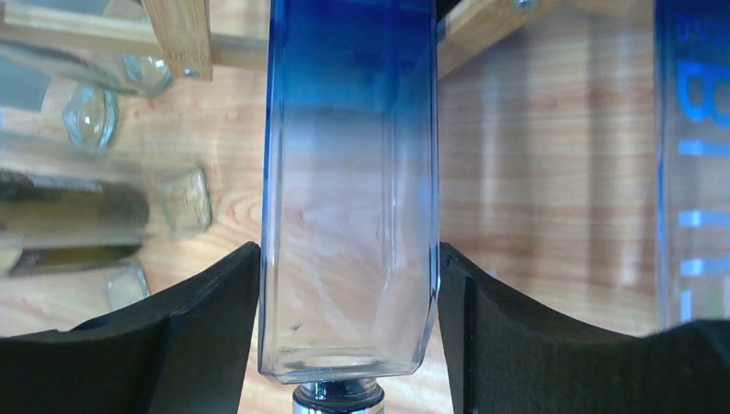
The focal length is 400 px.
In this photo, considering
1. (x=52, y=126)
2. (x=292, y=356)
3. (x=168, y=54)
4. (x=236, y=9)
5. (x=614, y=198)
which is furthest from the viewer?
(x=52, y=126)

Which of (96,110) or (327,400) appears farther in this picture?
(96,110)

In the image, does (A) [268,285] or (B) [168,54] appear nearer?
(A) [268,285]

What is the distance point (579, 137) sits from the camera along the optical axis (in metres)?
0.189

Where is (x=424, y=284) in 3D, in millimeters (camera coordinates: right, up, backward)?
(20, -25, -130)

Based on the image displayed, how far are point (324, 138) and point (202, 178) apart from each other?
8.08 inches

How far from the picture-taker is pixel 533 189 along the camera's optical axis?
19.7 centimetres

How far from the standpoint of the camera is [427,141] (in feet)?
0.450

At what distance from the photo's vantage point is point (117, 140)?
357mm

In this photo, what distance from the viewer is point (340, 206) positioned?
0.130 m

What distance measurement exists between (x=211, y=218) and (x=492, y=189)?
205 mm

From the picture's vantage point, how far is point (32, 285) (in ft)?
1.353

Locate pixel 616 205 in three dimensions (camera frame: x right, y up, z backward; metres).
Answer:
(0.116, 0.001, -0.181)

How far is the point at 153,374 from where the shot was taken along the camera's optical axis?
0.071 metres

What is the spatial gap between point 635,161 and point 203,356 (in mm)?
191

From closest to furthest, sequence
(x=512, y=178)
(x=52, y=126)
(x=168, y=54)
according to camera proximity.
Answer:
(x=168, y=54), (x=512, y=178), (x=52, y=126)

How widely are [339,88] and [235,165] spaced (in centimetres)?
17.8

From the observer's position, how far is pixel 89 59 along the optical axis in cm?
30.8

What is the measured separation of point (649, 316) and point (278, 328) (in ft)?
0.530

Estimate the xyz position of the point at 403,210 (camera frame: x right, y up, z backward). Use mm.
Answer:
(13, -1, -132)

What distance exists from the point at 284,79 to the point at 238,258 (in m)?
0.061

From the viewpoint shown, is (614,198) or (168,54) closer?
(168,54)

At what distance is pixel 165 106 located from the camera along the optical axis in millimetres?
329
